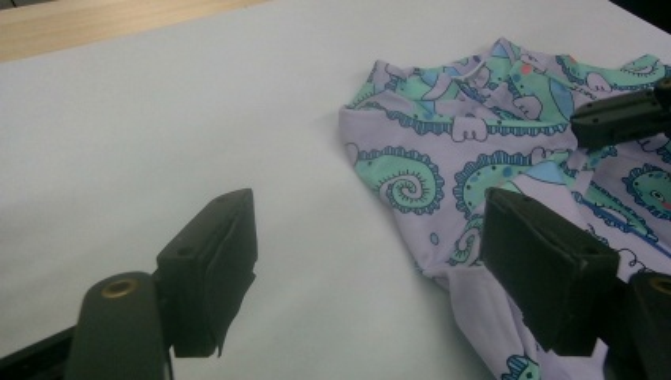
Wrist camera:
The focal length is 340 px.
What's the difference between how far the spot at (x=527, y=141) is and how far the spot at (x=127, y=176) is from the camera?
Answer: ~3.3 cm
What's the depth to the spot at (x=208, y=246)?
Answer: ~7.0 cm
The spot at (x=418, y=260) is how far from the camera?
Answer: ~18.2 cm
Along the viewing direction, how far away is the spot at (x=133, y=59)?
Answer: ~23.6 cm
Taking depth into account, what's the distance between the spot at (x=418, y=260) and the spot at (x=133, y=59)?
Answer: ~23.1 cm
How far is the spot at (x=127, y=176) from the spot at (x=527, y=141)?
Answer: ~24.0 cm
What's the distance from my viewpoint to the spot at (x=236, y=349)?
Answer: ~14.6 cm
